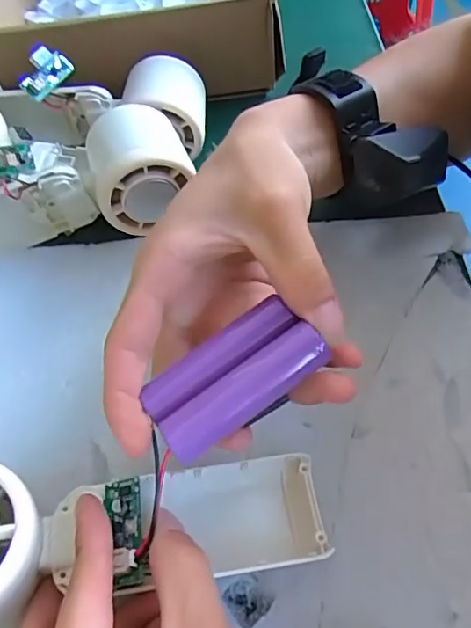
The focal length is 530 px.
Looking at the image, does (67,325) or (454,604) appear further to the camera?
(67,325)

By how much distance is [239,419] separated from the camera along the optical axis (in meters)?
0.189

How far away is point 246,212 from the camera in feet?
0.640

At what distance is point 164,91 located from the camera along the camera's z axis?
0.351 meters

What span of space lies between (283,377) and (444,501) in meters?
0.100

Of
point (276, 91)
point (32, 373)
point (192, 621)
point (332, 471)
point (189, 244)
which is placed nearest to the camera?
point (192, 621)

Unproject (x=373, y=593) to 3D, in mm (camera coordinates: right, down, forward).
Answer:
(55, 111, 214)

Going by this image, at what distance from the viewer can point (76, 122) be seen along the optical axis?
0.364 m

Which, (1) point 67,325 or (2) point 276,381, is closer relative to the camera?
(2) point 276,381

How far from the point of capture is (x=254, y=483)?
232 millimetres

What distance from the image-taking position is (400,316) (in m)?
0.281

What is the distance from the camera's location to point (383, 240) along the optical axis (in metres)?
0.311

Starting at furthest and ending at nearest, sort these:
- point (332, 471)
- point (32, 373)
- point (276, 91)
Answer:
point (276, 91), point (32, 373), point (332, 471)

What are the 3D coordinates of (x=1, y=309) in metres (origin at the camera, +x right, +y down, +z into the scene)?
(-0.131, -0.003, 0.299)

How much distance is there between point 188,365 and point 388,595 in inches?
4.81

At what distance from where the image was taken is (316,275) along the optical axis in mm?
190

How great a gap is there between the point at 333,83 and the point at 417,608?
0.779 ft

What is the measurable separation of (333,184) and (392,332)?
8.5 centimetres

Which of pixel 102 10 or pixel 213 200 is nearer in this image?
pixel 213 200

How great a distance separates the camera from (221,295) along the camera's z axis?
0.223 m

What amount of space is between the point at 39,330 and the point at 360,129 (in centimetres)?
20.4

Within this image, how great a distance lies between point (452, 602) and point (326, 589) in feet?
0.161

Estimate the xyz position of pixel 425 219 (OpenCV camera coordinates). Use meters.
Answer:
(0.116, -0.058, 0.316)
